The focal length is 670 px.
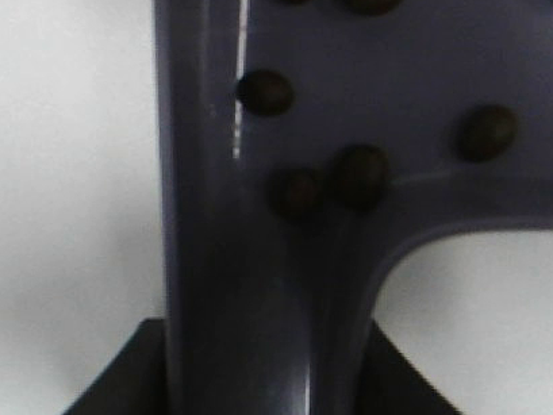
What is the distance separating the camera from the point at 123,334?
0.431 feet

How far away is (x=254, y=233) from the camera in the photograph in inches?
4.72

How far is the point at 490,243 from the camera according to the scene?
125 millimetres

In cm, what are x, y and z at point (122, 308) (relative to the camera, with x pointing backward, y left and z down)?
(-12.9, 3.0, 2.0)

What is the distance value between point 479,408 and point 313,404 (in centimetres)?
3.5

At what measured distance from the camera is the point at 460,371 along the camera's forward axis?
0.134 m

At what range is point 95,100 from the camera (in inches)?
4.49

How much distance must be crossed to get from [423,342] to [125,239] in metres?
0.061

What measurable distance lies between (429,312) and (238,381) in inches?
1.52

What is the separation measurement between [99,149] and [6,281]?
33 mm

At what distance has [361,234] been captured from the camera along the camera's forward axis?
12.3cm

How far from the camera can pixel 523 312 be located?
0.130 meters

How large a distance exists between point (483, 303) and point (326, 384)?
0.033 m

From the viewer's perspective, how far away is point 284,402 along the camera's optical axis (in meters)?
0.127

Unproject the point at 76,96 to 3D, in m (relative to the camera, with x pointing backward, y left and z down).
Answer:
(-0.114, 0.034, -0.019)

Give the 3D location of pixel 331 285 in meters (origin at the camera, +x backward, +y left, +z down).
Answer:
(-0.125, -0.010, 0.015)

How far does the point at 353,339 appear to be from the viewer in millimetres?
109

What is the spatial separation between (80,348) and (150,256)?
25 mm
